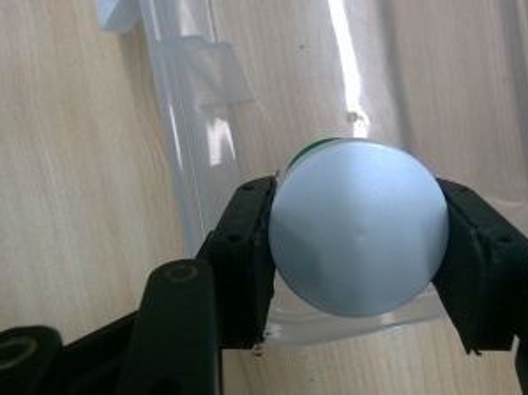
[request] Planning a pinch grasp on the bottle seen at (x=359, y=228): how wide is it?
[reply] 4.0 centimeters
[request] I want to know how far the bottle seen at (x=359, y=228) is from the camera.
[reply] 8.4 centimeters
